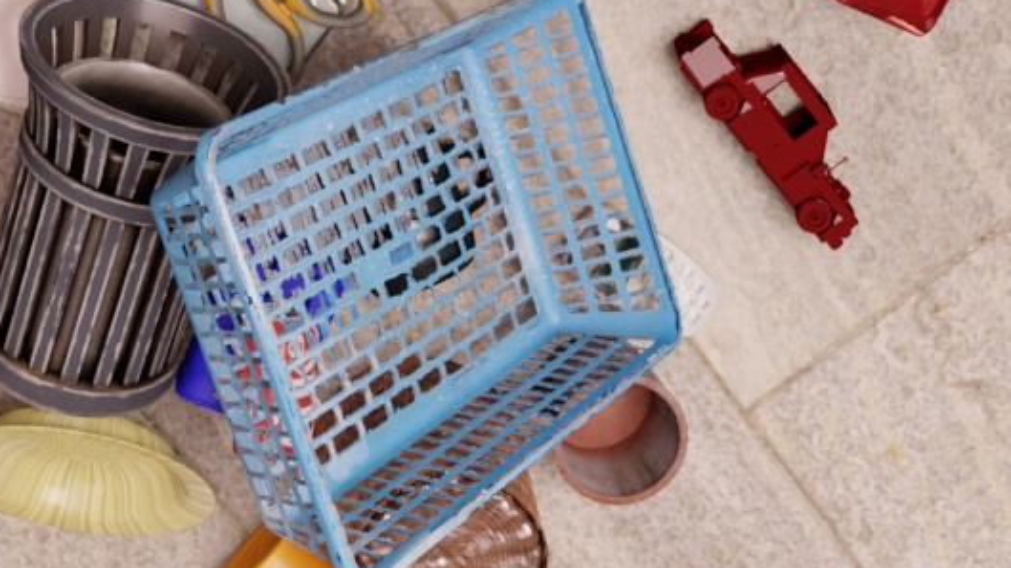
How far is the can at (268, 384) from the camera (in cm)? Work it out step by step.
Edge pixels: (232, 307), (294, 464)
Physical size parallel to the image plane ≈ 10.6 cm
Size in the image = √((294 − 232)² + (464 − 307)²) = 169 px
Focal length ≈ 1750 px
Depth = focal length × physical size / size in the image = 1750 × 10.6 / 169 = 109.8 cm
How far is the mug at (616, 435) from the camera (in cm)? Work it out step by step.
Edge pixels: (569, 485), (674, 394)
Physical size parallel to the image plane ≈ 9.4 cm
Size in the image = √((674 − 569)² + (485 − 394)²) = 139 px
Depth = focal length × physical size / size in the image = 1750 × 9.4 / 139 = 118.3 cm
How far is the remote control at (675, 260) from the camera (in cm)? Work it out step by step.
Edge pixels: (587, 213), (698, 332)
Physical size parallel to the image plane ≈ 11.3 cm
Size in the image = √((698 − 587)² + (332 − 213)²) = 163 px
Depth = focal length × physical size / size in the image = 1750 × 11.3 / 163 = 121.3 cm
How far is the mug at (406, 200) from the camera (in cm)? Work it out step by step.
Edge pixels: (427, 130), (427, 289)
Physical size parallel to the image plane ≈ 10.6 cm
Size in the image = 289 − 130 = 159 px
Depth = focal length × physical size / size in the image = 1750 × 10.6 / 159 = 116.7 cm
